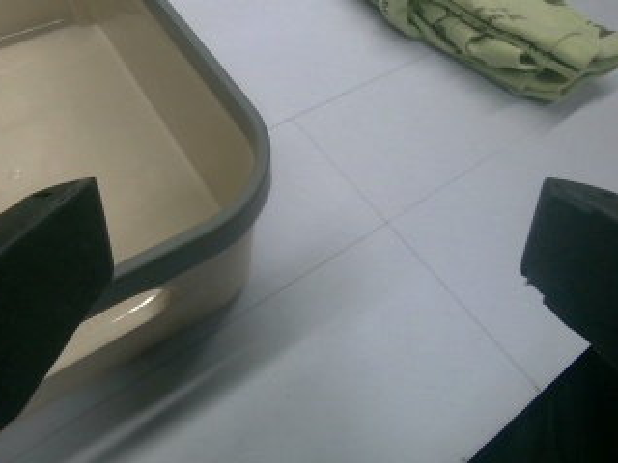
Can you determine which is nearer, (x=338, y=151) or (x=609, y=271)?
(x=609, y=271)

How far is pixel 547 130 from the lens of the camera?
0.283 meters

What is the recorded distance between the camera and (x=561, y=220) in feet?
0.262

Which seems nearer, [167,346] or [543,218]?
[543,218]

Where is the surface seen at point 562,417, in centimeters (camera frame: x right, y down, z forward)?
(11.4, 8.4, 19.4)

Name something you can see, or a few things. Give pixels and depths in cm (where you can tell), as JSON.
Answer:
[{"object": "cloth", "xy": [505, 45], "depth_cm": 27.7}, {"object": "tub", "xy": [252, 164]}]

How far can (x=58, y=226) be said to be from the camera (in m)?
0.070

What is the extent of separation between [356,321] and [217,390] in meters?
0.072

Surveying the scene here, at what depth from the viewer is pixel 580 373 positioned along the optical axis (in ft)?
0.670

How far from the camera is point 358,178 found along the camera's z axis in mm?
248

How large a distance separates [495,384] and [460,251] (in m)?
0.069

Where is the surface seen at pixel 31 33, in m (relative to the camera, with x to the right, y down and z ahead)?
(-0.192, -0.137, 0.279)

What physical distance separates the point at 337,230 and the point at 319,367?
7.3cm

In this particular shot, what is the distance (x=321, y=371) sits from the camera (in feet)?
0.627

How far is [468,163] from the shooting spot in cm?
26.2

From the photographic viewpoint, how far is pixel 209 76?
0.520 feet

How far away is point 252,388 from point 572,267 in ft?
0.468
